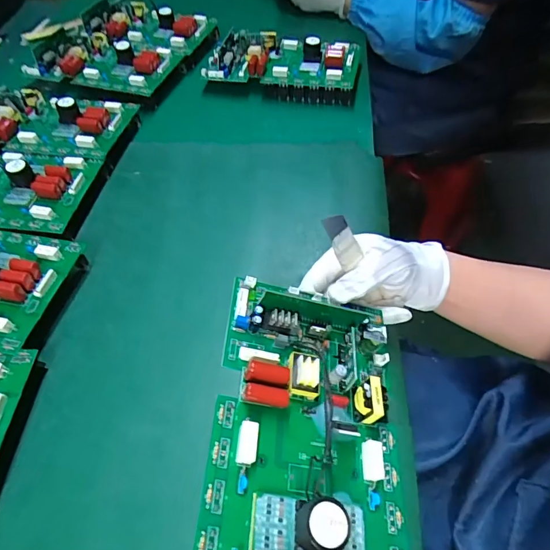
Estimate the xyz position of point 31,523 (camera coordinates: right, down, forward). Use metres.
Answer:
(-0.180, 0.184, 0.309)

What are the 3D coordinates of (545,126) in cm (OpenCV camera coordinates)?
(98.4, -54.0, 149.7)

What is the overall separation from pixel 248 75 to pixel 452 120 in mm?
449

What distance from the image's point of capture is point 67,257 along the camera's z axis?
414 millimetres

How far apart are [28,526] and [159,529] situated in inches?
3.84

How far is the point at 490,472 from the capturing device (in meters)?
0.380

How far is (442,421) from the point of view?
41.4 cm

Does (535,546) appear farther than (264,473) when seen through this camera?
Yes

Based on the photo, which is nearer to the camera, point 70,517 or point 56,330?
point 70,517

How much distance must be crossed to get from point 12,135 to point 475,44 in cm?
75.3

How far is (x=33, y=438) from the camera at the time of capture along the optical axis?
345mm

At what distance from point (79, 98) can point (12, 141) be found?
12.2 centimetres

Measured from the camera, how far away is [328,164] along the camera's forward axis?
1.727 ft

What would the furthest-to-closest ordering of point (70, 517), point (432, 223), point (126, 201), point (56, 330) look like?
1. point (432, 223)
2. point (126, 201)
3. point (56, 330)
4. point (70, 517)

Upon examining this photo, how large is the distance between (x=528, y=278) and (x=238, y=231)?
11.83 inches

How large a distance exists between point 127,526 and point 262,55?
60.0 centimetres

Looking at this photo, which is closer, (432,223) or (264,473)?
(264,473)

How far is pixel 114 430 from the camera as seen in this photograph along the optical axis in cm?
34.5

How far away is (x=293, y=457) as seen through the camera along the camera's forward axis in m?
0.258

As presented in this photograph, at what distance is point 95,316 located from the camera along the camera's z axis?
0.415 metres

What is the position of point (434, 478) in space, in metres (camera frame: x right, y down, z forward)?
(0.156, 0.199, 0.406)

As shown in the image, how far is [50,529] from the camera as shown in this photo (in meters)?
0.306

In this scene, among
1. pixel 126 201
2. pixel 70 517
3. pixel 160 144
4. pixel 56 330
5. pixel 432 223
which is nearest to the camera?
pixel 70 517
